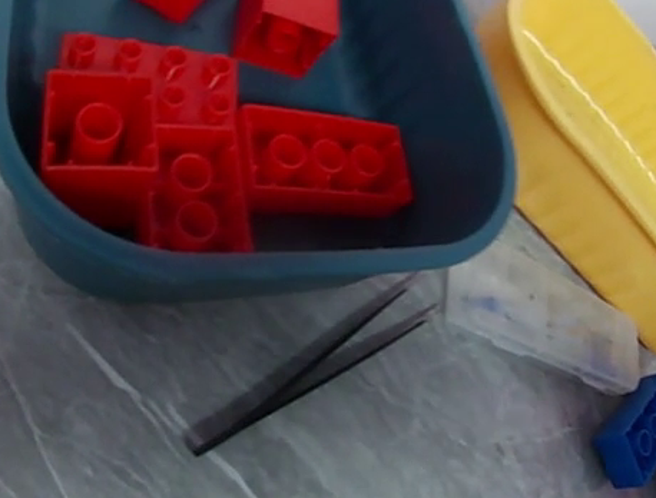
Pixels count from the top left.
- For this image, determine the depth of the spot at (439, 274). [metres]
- 0.249m
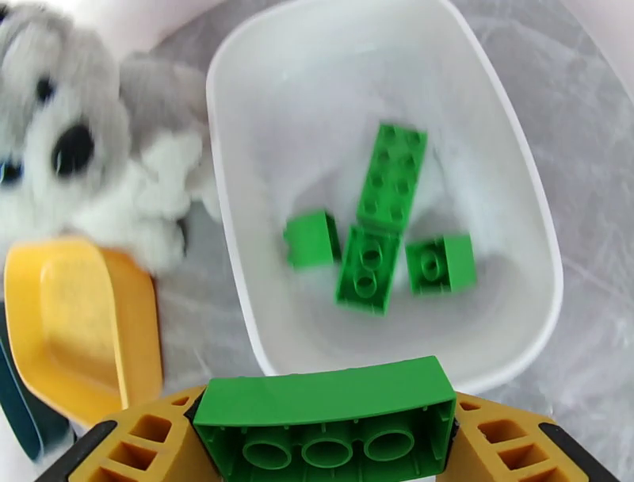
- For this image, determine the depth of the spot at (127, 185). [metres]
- 0.150m
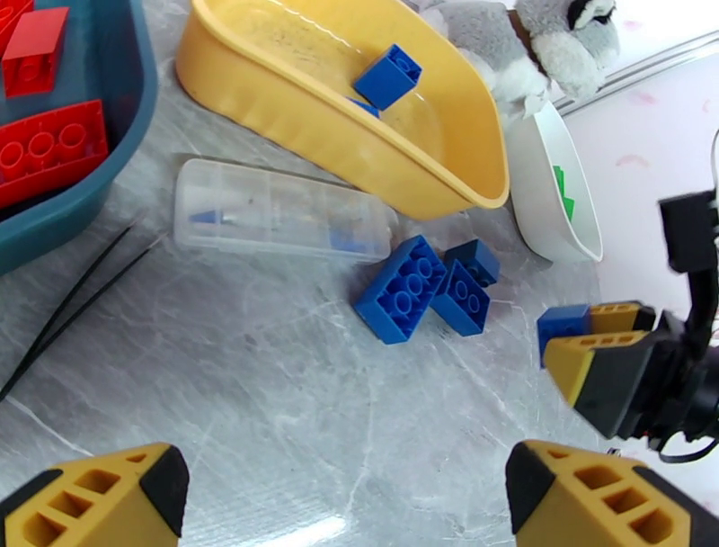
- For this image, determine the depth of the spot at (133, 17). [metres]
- 0.100m
